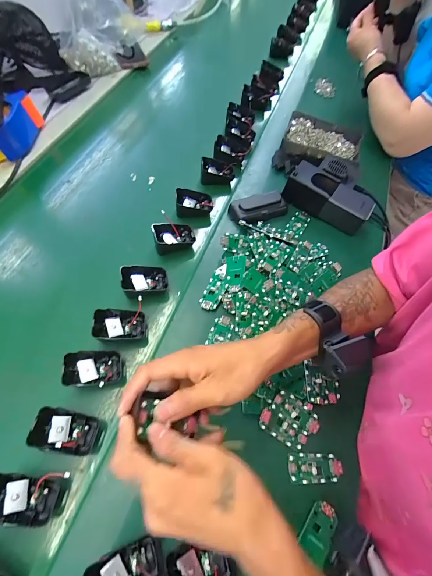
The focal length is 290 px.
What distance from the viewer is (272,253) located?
1.538 feet

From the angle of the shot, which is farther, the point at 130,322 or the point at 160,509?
the point at 130,322

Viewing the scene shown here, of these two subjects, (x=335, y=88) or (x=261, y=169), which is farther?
(x=335, y=88)

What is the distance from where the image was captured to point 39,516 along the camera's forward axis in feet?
1.020

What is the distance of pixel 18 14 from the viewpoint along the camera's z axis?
67.2 centimetres

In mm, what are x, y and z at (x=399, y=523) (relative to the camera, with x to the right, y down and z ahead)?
(184, 236, 291)

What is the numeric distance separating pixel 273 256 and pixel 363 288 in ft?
0.492

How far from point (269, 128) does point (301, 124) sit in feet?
0.250

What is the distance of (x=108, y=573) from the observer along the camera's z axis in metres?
0.277

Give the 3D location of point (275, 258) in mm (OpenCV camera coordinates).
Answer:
(97, -47, 468)

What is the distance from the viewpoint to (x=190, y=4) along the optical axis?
1.061m

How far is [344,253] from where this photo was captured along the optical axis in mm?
558

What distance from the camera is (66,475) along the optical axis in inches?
12.39

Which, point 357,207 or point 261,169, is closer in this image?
point 357,207

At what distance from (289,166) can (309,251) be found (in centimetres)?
21.3

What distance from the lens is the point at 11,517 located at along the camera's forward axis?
30.1 centimetres

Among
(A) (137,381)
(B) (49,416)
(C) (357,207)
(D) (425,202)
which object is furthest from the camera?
(D) (425,202)

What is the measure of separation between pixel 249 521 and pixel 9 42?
1064mm

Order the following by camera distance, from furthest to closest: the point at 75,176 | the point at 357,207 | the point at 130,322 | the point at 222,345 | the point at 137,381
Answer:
the point at 75,176, the point at 357,207, the point at 130,322, the point at 222,345, the point at 137,381

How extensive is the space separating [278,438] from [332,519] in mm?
98

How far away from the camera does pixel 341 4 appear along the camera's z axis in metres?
1.009

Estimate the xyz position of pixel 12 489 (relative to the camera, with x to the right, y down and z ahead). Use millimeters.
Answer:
(-220, 217, 312)

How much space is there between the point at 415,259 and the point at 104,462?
438 millimetres
